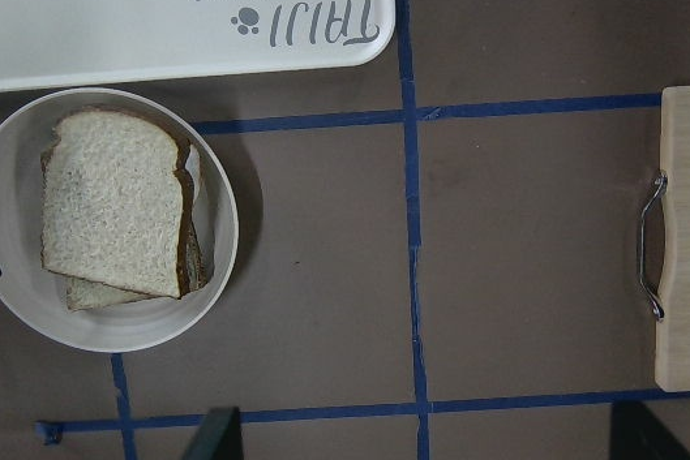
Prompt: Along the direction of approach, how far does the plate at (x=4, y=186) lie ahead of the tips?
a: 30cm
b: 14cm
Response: a

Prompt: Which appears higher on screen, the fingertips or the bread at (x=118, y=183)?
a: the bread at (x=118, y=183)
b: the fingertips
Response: a

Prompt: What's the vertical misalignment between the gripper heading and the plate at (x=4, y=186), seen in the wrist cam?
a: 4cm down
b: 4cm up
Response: b

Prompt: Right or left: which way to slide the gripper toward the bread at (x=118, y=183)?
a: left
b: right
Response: a

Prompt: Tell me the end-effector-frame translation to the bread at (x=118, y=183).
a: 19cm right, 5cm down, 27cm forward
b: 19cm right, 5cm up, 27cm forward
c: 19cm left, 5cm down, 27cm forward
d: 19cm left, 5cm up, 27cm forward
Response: d

